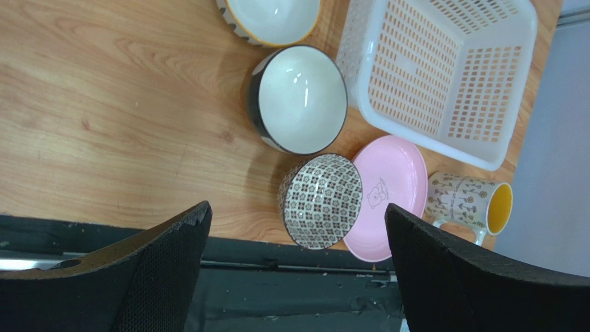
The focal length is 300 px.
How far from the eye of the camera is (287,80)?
0.342m

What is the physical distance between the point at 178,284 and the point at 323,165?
247 mm

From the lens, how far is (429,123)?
52.6 cm

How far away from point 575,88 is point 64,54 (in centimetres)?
98.1

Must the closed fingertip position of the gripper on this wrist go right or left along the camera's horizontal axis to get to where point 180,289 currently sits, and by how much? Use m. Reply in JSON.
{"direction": "left", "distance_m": 0.043}

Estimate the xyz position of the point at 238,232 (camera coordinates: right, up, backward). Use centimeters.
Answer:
(-7.3, -7.7, -36.3)

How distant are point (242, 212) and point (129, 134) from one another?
149 mm

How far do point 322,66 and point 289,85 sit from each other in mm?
45

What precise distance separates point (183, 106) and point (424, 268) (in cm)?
27.9

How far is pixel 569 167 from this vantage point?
0.697m

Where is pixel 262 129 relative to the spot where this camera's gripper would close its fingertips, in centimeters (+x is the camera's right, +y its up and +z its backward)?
(-3.5, 5.7, -14.3)

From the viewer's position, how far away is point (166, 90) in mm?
295

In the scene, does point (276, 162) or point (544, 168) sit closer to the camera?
point (276, 162)

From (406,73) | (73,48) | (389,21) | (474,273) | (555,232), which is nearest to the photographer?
(474,273)

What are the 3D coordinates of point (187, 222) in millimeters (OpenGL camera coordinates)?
(-43, -21, -117)

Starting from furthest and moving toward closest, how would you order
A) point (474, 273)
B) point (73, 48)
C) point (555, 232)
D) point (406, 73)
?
point (555, 232) → point (406, 73) → point (73, 48) → point (474, 273)

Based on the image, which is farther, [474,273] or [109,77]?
[109,77]

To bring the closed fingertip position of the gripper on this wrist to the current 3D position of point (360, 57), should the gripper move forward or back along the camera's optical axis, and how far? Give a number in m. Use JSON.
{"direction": "forward", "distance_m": 0.147}

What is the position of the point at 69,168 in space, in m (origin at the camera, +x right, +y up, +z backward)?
(-0.204, 0.000, -0.263)

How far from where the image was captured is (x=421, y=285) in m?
0.104

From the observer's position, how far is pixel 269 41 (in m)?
0.306

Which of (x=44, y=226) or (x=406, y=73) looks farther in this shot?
(x=406, y=73)

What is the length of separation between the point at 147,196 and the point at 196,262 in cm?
20.6

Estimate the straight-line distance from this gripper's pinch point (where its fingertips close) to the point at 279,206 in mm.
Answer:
186

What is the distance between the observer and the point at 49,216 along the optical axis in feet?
0.854

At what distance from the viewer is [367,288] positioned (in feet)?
1.665

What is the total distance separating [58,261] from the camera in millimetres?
270
